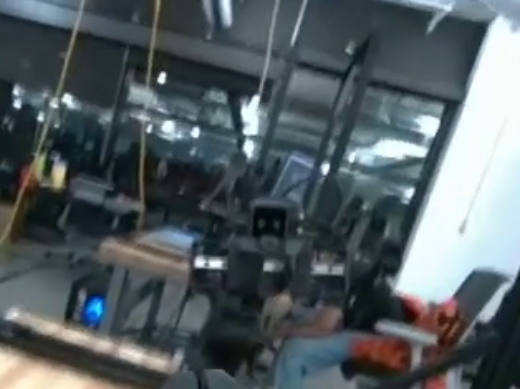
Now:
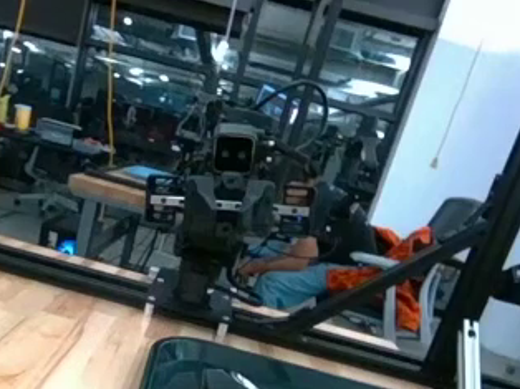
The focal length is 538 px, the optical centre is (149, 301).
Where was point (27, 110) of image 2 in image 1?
[62, 168]
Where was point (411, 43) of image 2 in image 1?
[438, 110]
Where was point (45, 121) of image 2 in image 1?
[79, 181]
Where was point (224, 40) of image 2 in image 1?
[254, 103]
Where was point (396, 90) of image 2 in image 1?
[423, 153]
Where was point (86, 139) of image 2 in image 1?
[118, 196]
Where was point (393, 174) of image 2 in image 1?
[420, 239]
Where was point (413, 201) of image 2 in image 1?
[439, 266]
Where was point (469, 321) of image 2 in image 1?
out of view
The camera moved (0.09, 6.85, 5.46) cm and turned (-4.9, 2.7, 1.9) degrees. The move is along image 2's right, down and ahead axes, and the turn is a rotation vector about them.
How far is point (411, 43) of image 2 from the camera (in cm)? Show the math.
Match in image 1: (438, 110)
Lens distortion: small
Corrected for the turn = (438, 110) rotated by (4.9, -2.7, -1.9) degrees = (408, 52)
Disparity in y = 52 - 43 = 9 px, too small to triangulate
Depth by eye: about 455.5 cm
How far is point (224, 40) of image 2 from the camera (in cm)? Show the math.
Match in image 1: (254, 103)
Lens distortion: small
Corrected for the turn = (254, 103) rotated by (4.9, -2.7, -1.9) degrees = (224, 48)
Disparity in y = 48 - 40 = 8 px, too small to triangulate
Depth by eye: about 466.6 cm
